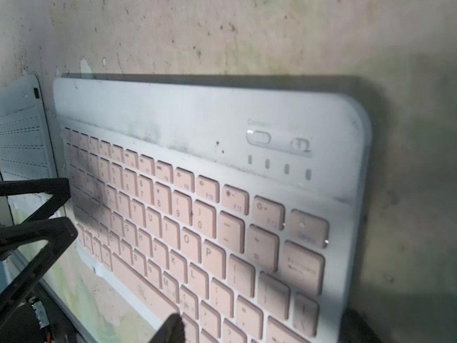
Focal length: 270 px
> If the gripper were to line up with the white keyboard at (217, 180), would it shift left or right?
The answer is left.
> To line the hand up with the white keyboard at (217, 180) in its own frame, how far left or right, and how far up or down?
Move 2 centimeters left and 3 centimeters up.
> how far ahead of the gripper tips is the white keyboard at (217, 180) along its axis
Close to 4 centimeters.
